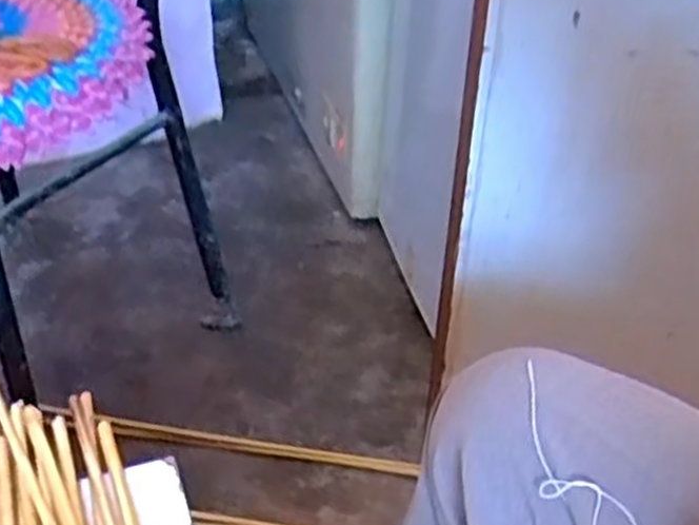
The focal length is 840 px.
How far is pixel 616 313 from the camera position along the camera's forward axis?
79.9cm

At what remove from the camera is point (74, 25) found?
826mm

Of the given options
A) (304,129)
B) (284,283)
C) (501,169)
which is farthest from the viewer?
(304,129)

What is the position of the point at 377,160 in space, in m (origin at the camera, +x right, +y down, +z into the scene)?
(0.040, -0.138, 1.199)

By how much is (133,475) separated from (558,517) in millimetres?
272

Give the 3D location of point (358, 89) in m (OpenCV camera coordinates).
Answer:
(0.014, -0.234, 1.194)

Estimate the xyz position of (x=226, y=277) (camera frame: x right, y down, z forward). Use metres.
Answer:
(-0.158, 0.023, 1.103)

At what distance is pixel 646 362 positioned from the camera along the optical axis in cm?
84.0

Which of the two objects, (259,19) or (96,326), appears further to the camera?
(259,19)

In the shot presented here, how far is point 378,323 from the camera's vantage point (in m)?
1.114

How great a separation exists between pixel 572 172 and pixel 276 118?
2.849ft

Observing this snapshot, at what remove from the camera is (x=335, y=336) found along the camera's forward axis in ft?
3.561

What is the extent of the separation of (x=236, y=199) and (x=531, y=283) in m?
0.639

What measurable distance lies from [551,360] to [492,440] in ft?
0.174

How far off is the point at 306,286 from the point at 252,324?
11.4 centimetres

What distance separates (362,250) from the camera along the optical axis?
47.85 inches

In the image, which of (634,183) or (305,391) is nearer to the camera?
(634,183)

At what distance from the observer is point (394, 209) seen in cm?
115.9

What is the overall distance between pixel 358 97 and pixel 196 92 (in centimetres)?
38.1

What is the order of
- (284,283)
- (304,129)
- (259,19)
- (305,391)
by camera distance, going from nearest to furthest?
(305,391) < (284,283) < (304,129) < (259,19)

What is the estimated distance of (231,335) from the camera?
1.072 meters

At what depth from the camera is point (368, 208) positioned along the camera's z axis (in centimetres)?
122.8
